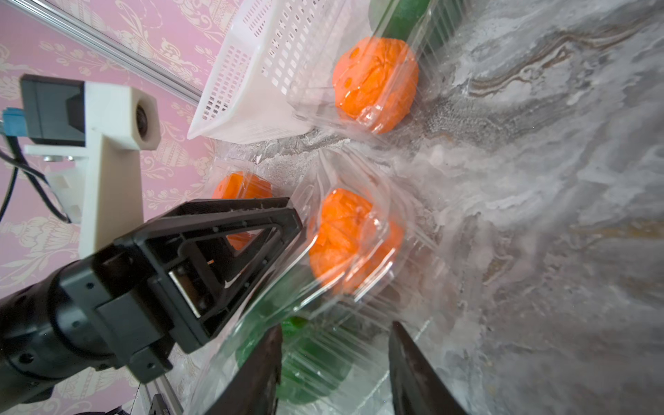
| width (the bright orange at pixel (379, 62)) (metres) | 0.067 |
| depth of the lumpy orange fruit at pixel (238, 186) (metres) | 0.289 |
